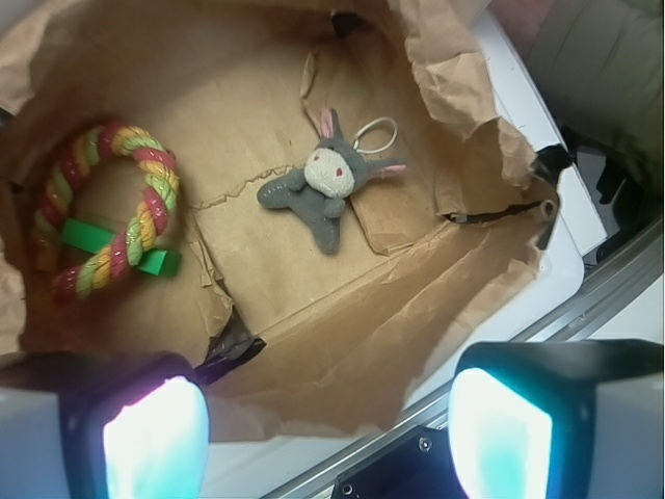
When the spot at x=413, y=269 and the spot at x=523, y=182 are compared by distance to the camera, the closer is the spot at x=523, y=182.
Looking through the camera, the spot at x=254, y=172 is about 23 cm away.
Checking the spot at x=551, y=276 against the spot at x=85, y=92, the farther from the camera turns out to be the spot at x=551, y=276.
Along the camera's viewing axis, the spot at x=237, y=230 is 22 cm out.
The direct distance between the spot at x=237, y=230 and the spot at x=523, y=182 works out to 16 cm.
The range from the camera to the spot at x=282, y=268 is 23 cm.
